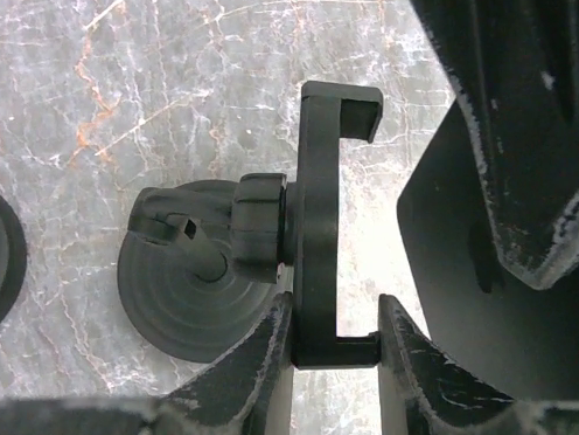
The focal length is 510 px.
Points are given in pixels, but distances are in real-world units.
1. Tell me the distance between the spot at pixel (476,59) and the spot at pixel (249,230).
about 0.078 m
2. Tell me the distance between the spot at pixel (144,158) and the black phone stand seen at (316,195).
about 0.231 m
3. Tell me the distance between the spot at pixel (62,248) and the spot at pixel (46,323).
about 0.045 m
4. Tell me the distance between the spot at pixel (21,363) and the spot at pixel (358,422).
about 0.202 m
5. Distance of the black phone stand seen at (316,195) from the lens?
about 0.134 m
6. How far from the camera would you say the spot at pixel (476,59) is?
about 0.070 m
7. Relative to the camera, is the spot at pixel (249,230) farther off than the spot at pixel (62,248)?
no
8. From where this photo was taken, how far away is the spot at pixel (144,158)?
about 0.340 m
